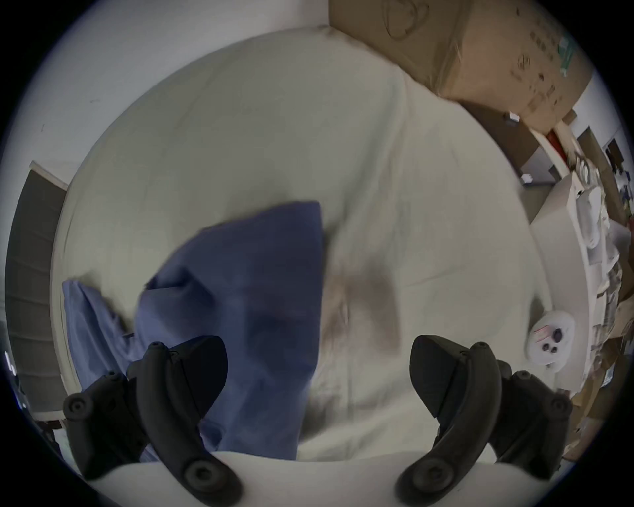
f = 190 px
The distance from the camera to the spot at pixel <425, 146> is 13.4 centimeters.
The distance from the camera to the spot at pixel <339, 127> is 14.0 centimeters.
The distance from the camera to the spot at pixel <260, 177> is 13.1 centimeters.
